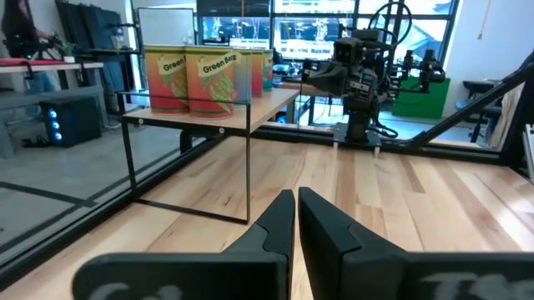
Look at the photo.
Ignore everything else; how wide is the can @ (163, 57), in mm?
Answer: 56
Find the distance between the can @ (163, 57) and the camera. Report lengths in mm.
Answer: 375
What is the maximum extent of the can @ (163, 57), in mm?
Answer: 95
